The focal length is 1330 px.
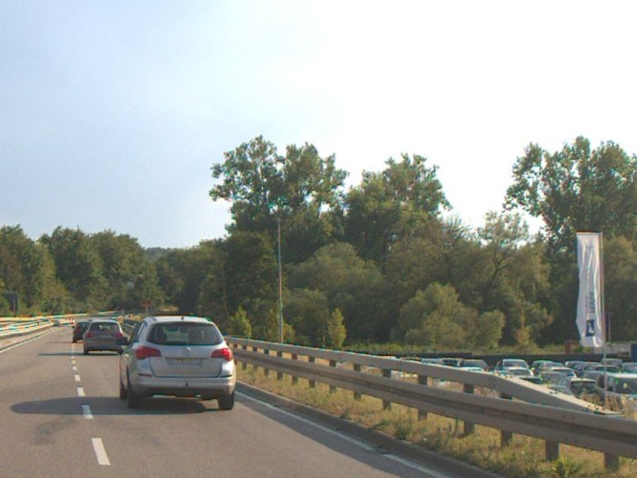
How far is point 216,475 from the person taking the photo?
12.8m

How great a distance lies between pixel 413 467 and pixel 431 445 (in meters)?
0.96

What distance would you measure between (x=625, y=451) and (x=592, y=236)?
4092 centimetres

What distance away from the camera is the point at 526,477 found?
40.0 feet

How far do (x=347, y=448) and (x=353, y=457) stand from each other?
1128mm

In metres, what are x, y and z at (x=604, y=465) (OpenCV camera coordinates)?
(2.57, 1.96, 12.41)

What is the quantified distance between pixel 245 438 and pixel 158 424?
2.13m

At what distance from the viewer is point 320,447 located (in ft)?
52.6

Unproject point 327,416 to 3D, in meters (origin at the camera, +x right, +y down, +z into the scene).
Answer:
(0.14, 2.55, 20.12)

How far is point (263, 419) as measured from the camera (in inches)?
793

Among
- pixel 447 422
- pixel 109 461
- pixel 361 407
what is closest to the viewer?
pixel 109 461

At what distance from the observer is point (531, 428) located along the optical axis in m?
13.2

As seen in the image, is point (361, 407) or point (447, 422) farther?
point (361, 407)

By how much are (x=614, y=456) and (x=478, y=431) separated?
3987 millimetres

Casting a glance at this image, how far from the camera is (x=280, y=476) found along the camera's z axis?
1292 centimetres

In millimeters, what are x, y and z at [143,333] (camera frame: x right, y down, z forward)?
(-2880, 1481, 21858)

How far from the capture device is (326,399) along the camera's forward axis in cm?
2280

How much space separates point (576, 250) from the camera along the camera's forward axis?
50.4 metres

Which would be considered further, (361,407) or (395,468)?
(361,407)

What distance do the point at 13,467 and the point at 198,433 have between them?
4.61 meters

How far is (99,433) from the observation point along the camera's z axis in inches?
670

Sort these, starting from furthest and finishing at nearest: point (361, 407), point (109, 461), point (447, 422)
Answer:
point (361, 407) → point (447, 422) → point (109, 461)
